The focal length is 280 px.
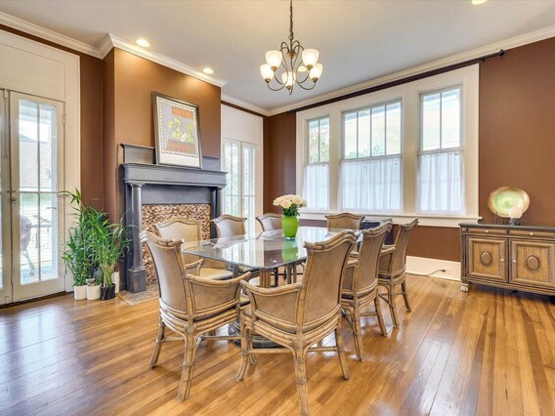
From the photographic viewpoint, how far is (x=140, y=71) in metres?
3.76

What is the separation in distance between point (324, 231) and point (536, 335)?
6.76 ft

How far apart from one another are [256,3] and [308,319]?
295 cm

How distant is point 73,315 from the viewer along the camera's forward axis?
2886 millimetres

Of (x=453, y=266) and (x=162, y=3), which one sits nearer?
(x=162, y=3)

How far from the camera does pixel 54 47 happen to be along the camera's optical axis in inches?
136

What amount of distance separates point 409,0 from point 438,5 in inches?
13.0

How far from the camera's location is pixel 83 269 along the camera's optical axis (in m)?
3.36

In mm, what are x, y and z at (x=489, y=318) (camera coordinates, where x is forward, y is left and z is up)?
(2685, -2041, -1070)

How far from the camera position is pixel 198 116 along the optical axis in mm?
4372

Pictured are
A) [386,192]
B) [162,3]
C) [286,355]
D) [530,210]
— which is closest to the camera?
[286,355]

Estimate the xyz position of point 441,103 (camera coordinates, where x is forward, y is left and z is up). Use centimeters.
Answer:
(410, -241, 154)

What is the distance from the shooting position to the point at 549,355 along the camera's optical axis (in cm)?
203

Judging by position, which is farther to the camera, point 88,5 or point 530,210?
point 530,210

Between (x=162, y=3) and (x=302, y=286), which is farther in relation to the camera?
(x=162, y=3)

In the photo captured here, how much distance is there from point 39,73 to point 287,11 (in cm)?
296

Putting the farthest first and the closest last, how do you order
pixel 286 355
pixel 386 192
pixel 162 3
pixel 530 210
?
pixel 386 192
pixel 530 210
pixel 162 3
pixel 286 355

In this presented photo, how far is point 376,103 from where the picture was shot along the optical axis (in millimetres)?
4690

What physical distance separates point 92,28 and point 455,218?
5.16 meters

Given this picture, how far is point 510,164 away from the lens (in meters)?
3.54

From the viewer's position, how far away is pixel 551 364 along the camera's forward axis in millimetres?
1918

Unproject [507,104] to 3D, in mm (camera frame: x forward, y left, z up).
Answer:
(3558, -2945, 1316)

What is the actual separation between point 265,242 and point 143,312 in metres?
1.55
